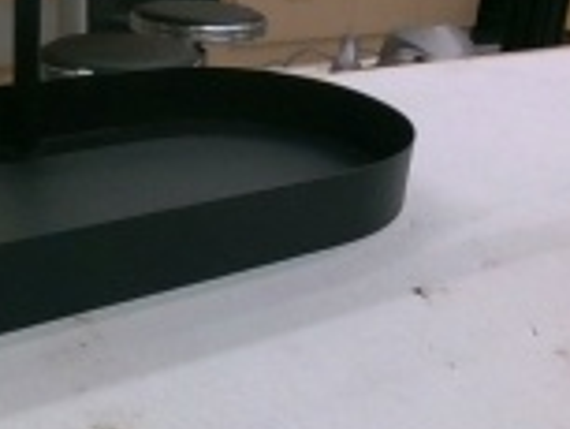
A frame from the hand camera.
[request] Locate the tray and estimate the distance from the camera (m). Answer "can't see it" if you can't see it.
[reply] (35, 203), 0.323 meters
